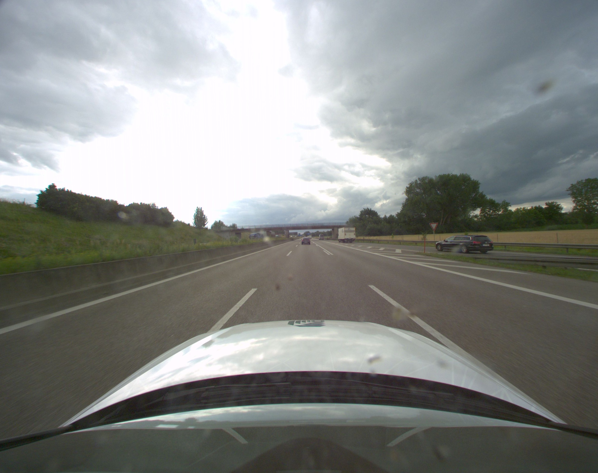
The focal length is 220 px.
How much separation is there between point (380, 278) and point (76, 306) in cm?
860

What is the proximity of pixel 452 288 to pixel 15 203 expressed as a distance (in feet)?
192

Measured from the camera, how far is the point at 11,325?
13.5 feet

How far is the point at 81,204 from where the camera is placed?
41.6 meters

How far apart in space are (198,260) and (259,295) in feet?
25.8

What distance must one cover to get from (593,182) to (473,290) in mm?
120863

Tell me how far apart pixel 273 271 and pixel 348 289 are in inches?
185

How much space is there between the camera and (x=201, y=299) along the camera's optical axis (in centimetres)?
563

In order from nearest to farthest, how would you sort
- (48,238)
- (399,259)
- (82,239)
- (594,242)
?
1. (399,259)
2. (594,242)
3. (48,238)
4. (82,239)

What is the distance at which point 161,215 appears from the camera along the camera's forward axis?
217 feet

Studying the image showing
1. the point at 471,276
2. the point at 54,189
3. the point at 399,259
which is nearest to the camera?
the point at 471,276

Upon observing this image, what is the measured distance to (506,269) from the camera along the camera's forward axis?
30.4 feet

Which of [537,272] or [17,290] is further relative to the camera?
[537,272]

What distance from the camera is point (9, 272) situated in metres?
4.68

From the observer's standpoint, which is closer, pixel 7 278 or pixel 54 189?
pixel 7 278

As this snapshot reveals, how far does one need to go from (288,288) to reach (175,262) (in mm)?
6352

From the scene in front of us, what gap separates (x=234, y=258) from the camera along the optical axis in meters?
16.9

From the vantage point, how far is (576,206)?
76.9 metres

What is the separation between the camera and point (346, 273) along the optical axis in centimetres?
908

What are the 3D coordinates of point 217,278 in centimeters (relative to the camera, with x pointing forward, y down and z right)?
(866, 165, -333)

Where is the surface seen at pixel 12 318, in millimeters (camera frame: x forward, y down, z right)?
(4395, 1606, -5712)

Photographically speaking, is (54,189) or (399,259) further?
(54,189)

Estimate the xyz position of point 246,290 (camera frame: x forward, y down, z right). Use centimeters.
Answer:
(654, 159, -165)
